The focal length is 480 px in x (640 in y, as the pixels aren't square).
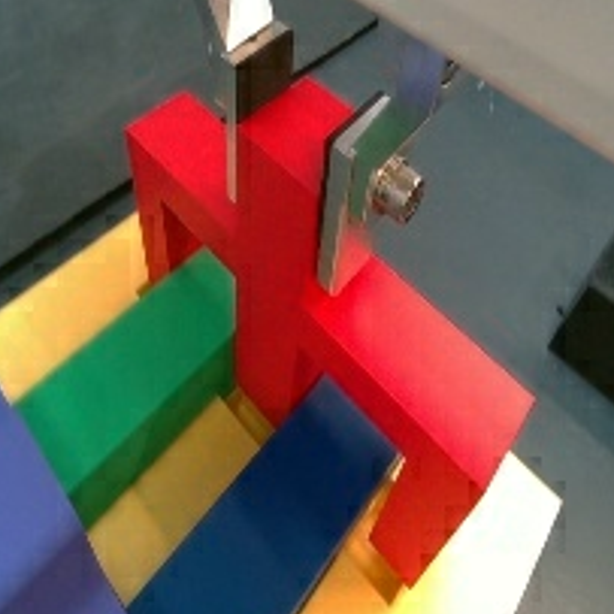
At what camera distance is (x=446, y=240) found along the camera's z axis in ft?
1.199

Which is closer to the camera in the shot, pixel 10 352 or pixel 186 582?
pixel 186 582

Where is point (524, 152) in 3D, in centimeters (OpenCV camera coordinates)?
(19.3, -10.3, 43.8)

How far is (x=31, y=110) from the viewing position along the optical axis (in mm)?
296

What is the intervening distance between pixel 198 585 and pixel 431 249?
0.868 feet

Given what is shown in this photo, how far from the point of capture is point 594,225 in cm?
39.8

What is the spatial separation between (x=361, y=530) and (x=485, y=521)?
0.051 meters

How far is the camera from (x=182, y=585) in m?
0.145

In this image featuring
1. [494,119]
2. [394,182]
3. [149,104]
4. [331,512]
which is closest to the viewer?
[394,182]

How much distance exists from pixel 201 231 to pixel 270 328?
0.122ft

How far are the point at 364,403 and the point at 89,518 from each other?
0.109 m

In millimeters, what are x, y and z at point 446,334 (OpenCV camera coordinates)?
(42, 6, 147)

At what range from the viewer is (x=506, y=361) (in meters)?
0.316

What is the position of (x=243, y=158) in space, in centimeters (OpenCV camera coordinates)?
(-1.9, -3.2, 13.8)

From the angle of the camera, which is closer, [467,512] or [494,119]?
[467,512]

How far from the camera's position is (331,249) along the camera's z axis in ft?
0.420

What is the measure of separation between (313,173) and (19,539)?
0.313 ft

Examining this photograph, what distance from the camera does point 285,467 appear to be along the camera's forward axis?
0.170 metres

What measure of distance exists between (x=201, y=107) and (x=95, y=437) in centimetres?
10.5

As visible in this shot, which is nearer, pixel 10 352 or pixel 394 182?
pixel 394 182

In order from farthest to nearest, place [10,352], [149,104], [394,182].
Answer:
[149,104], [10,352], [394,182]

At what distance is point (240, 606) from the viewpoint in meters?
0.145

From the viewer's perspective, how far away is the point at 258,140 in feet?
0.430
